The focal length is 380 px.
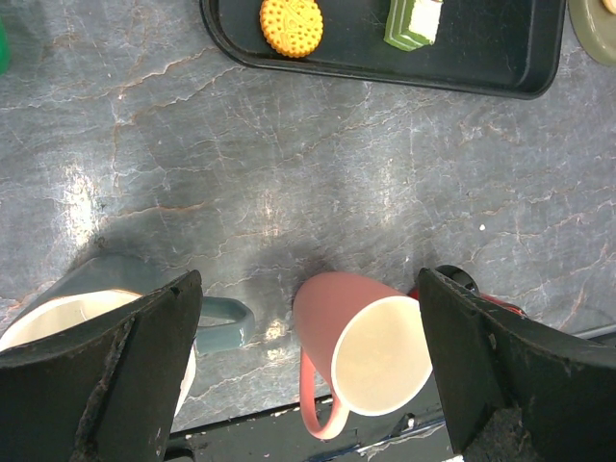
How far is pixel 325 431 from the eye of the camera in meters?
0.251

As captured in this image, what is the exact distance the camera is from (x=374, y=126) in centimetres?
32.9

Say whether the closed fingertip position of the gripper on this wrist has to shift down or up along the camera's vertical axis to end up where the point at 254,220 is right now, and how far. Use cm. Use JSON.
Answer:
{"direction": "up", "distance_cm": 2.9}

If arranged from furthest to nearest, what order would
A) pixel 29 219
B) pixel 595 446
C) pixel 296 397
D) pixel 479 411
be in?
pixel 296 397, pixel 29 219, pixel 479 411, pixel 595 446

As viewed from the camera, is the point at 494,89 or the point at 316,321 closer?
the point at 316,321

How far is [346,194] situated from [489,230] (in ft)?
0.584

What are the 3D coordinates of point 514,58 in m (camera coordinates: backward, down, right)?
(-0.377, -0.176, 0.203)

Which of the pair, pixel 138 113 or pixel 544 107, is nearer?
pixel 138 113

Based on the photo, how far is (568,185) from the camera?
442 mm

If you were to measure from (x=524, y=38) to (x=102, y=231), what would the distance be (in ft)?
1.399

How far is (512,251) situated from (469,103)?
0.173m

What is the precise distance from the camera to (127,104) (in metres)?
0.253

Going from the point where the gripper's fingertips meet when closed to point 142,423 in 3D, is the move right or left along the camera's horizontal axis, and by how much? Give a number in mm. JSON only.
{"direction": "left", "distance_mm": 43}

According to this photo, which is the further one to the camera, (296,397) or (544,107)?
(544,107)

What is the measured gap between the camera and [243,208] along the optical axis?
0.968 feet

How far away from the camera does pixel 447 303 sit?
11.6cm

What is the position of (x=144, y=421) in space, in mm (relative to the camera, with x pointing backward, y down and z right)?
(-100, 51, -45)

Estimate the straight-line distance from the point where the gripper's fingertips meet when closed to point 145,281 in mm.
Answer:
116

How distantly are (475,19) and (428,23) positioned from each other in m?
0.094

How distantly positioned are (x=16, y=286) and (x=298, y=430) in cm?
25.5

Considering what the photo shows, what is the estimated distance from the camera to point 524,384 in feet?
0.242

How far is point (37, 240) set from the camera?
0.245m

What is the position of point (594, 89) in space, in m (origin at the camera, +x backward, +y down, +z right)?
(-0.433, -0.166, 0.325)

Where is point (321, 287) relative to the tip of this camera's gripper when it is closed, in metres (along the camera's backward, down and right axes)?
(-0.142, 0.023, 0.008)

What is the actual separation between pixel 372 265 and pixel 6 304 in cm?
27.8

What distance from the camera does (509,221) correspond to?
41.2 cm

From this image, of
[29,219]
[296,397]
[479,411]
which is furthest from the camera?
[296,397]
